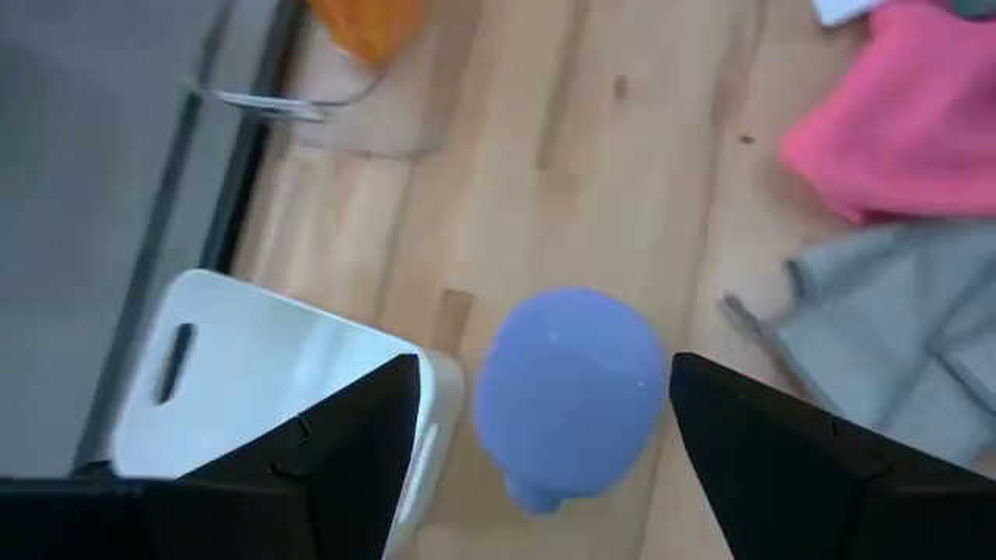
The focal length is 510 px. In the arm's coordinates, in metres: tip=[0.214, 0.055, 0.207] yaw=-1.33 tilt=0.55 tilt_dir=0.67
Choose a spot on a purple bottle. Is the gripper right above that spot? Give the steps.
Purple bottle: at (568, 391)
Going straight down, the gripper lands at: (565, 369)
Offset right in the picture ≈ 0.001 m
Offset up in the picture ≈ -0.005 m
Picture right, in the arm's axes = (cos(yaw), sin(yaw)) = (cos(-1.33), sin(-1.33)) = (0.238, -0.971)
Picture up, in the arm's axes = (-sin(yaw), cos(yaw)) = (0.971, 0.238)
Move = offset right · picture right + offset up · picture up = 0.001 · (0.238, -0.971) + (-0.005) · (0.971, 0.238) = (-0.005, -0.002) m
New position = tip + move = (0.214, 0.055) + (-0.005, -0.002) = (0.209, 0.053) m
Distance to move = √((-0.005)² + (-0.002)²) = 0.005 m
Lined up (within 0.02 m)? 0.005 < 0.02, so yes
